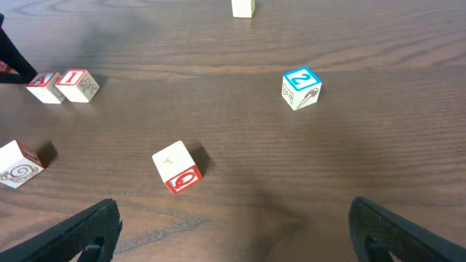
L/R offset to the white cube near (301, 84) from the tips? 7 cm to the right
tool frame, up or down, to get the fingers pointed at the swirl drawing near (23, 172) down
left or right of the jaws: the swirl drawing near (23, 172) left
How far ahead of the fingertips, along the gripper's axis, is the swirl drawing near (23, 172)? around 12 cm
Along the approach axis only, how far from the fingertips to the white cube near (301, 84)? around 16 cm
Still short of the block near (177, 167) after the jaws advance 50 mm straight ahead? yes
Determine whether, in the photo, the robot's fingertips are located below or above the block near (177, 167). below
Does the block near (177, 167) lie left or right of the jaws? left
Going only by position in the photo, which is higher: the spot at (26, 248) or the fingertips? the fingertips
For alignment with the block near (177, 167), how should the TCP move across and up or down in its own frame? 5 cm to the left; 4 cm down
